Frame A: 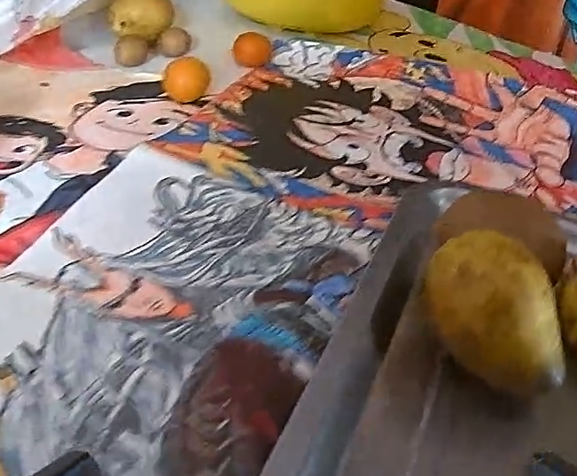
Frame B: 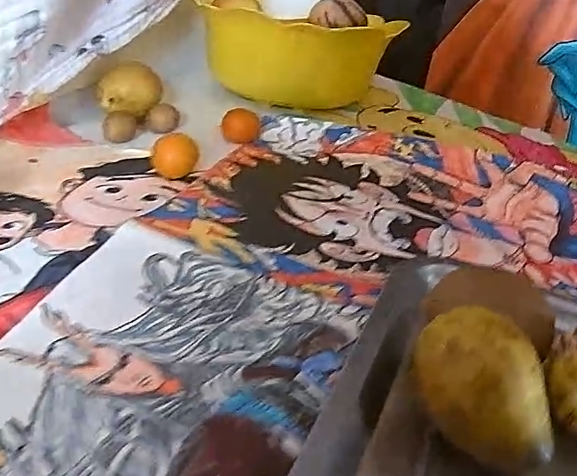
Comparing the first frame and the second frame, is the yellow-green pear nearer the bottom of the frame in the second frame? yes
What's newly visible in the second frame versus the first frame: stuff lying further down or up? up
